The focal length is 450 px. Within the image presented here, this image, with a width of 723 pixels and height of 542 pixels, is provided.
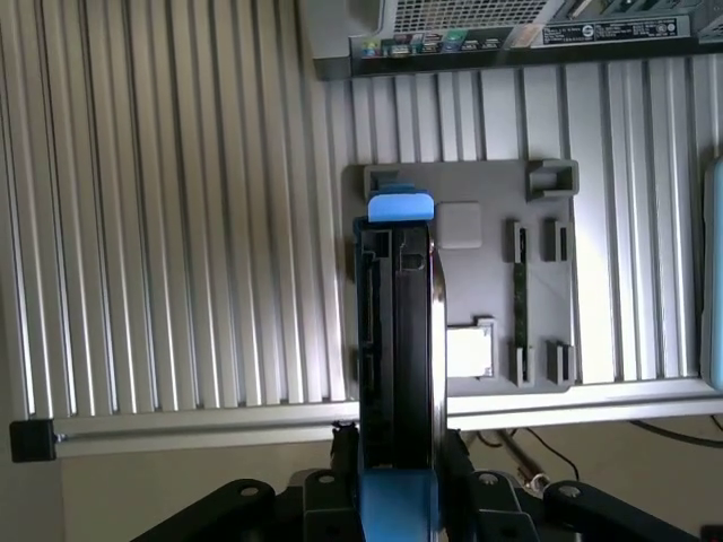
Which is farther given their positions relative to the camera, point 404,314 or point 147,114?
point 147,114

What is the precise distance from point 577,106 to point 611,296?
0.584 feet

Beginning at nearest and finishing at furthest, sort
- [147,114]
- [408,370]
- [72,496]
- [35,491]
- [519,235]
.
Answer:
[408,370] < [519,235] < [147,114] < [35,491] < [72,496]

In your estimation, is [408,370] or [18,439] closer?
[408,370]

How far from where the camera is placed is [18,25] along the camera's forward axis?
405mm

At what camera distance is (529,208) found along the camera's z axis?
0.40 m

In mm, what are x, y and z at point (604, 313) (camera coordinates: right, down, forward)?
(228, 35, 412)

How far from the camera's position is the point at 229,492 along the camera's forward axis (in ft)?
0.31

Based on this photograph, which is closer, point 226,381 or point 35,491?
point 226,381

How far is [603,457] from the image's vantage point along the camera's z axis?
121.9 cm

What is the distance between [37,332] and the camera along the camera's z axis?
0.41 m

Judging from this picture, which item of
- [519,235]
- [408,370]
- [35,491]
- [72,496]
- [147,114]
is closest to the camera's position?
[408,370]

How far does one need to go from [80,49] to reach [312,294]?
1.022 ft

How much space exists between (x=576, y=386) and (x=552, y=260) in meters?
0.13

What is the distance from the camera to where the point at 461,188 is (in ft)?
1.32

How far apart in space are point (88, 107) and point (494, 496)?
47.0cm

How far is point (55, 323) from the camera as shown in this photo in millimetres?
415

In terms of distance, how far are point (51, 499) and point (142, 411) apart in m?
1.17

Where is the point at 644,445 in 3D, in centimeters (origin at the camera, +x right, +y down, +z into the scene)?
(78.8, 47.0, 122.0)

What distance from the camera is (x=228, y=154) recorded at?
408 millimetres

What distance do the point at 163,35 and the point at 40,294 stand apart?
0.878ft

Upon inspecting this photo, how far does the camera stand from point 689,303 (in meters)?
0.41

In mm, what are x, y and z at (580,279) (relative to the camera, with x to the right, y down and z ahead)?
(204, 3, 410)
